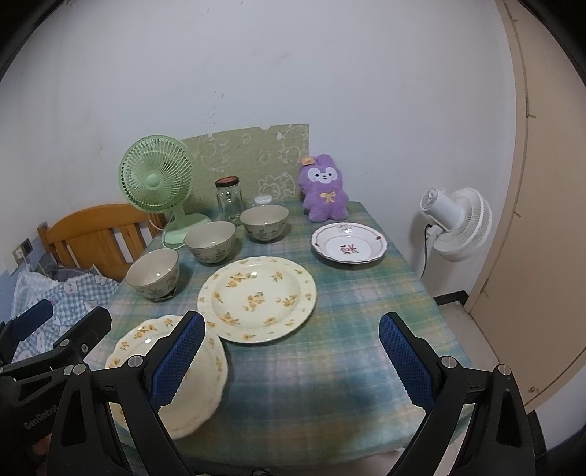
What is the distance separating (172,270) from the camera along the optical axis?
37.7cm

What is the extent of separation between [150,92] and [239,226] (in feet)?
1.90

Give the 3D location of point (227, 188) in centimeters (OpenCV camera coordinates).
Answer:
(-17.9, -17.7, 60.0)

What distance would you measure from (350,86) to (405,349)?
0.76m

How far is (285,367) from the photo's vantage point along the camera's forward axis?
0.29m

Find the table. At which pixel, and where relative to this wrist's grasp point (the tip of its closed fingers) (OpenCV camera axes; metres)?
[329, 366], offset (0.053, 0.126, 0.155)

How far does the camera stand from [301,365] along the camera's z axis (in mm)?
289

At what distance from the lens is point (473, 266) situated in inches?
40.07

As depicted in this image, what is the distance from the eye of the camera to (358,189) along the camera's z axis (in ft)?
2.51

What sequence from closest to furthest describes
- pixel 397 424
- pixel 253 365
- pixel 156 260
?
pixel 397 424 → pixel 253 365 → pixel 156 260

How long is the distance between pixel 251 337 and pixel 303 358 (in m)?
0.08

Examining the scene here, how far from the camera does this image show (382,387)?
24.5cm

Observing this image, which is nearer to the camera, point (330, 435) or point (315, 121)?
point (330, 435)

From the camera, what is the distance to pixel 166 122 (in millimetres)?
580

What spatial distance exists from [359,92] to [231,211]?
1.853 feet

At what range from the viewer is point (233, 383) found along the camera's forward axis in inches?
10.52

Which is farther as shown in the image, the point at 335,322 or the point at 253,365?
the point at 335,322

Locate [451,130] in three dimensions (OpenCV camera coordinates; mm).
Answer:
(630, -476, 627)
